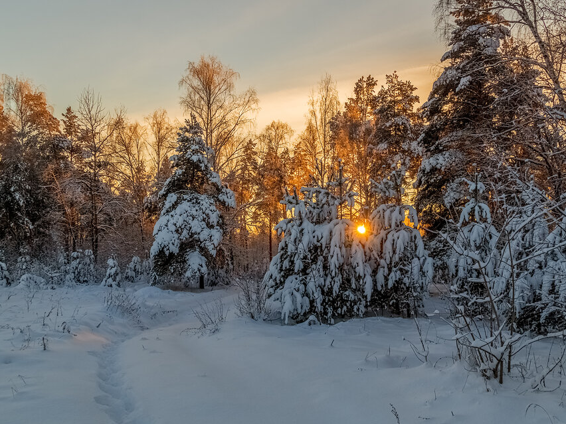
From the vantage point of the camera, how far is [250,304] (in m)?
9.30

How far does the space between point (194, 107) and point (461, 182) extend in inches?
611

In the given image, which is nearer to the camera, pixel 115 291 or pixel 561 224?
pixel 561 224

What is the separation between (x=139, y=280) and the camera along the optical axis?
19823 mm

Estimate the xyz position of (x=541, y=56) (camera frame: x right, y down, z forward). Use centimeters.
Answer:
(659, -398, 937)

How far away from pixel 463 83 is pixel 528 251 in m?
7.81

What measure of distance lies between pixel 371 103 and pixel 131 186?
1725 centimetres

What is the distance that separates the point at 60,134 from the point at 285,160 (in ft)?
49.1

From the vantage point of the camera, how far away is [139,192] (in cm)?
2738

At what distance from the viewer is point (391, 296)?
30.2ft

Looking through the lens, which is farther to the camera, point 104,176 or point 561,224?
point 104,176

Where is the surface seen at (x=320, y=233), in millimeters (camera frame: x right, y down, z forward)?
(897, 511, 9070)

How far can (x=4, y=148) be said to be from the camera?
21.6 m

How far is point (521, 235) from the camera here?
6.43 m

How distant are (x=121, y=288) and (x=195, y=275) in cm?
302

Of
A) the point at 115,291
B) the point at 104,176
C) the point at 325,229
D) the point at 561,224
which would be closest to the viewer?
the point at 561,224

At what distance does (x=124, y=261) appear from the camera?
78.4 ft

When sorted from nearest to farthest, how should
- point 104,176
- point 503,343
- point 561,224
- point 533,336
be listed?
point 503,343, point 561,224, point 533,336, point 104,176

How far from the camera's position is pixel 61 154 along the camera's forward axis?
22870 mm

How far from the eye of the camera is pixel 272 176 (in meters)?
28.7

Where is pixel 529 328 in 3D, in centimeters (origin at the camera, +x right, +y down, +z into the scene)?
(443, 210, 682)

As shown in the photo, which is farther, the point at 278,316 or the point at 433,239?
the point at 433,239

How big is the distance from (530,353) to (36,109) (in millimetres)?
28181
